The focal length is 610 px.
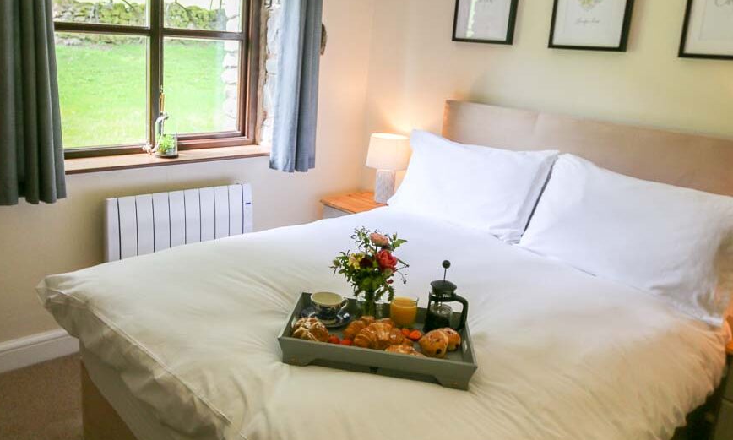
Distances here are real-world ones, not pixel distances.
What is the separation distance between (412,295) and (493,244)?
2.27ft

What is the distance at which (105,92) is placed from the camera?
2849 millimetres

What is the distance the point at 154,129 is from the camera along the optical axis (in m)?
3.04

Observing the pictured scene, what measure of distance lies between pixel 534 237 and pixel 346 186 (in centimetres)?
155

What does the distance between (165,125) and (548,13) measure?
6.48ft

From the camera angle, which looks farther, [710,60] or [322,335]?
[710,60]

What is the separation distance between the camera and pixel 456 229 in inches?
110

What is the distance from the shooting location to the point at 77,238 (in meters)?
2.70

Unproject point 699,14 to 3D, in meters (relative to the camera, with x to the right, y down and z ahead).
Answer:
(1.30, -0.82, 2.51)

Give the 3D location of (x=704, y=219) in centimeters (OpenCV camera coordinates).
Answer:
(116, -1, 226)

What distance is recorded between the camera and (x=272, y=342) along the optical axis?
5.36 ft

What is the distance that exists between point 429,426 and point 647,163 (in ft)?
5.86

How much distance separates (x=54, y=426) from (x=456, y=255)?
170cm

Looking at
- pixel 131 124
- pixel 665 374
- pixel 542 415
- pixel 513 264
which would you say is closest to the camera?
pixel 542 415

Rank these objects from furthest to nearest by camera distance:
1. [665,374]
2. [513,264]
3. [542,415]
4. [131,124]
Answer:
[131,124] > [513,264] > [665,374] > [542,415]

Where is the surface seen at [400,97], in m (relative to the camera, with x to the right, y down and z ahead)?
(0.19, -0.73, 3.61)

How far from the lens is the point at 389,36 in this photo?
141 inches

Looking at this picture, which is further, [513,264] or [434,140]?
[434,140]

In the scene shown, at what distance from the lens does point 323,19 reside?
3399mm

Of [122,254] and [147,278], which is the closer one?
[147,278]

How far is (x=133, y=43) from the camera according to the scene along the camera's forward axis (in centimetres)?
289

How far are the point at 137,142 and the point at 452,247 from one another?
169 cm

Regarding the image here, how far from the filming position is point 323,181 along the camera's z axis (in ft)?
12.2
